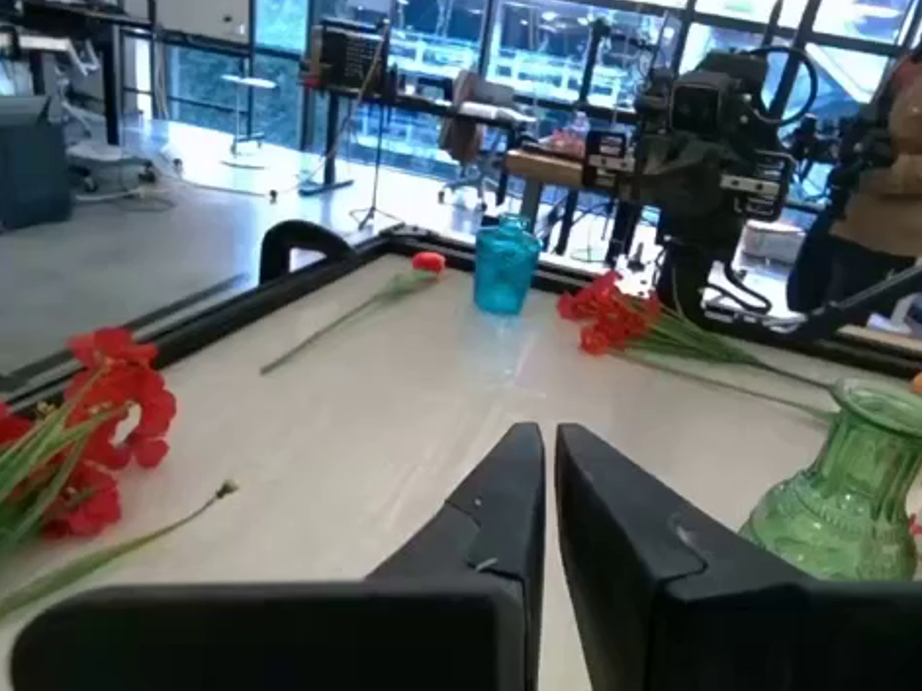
> Is it true that the blue vase @ (507, 247) is closer to the camera than the green vase @ (829, 521)?
1) no
2) yes
1) no
> Suppose a pointer is wrongly resting on the blue vase @ (507, 247) instead of the green vase @ (829, 521). To fix it, should it slide left or right in the picture?
1) left
2) right
2) right
> If pixels are streamed from the bottom row upward, does the green vase @ (829, 521) arrive before the blue vase @ (507, 247)?
1) yes
2) no
1) yes
> To nest the green vase @ (829, 521) onto the blue vase @ (507, 247), which horizontal direction must the green vase @ (829, 521) move as the camera sees it: left or right?
1) left
2) right
1) left
> Assuming the green vase @ (829, 521) and the blue vase @ (507, 247) were identical in real size, which would cover more pixels, the blue vase @ (507, 247) or the green vase @ (829, 521)?
1) the blue vase
2) the green vase
2) the green vase
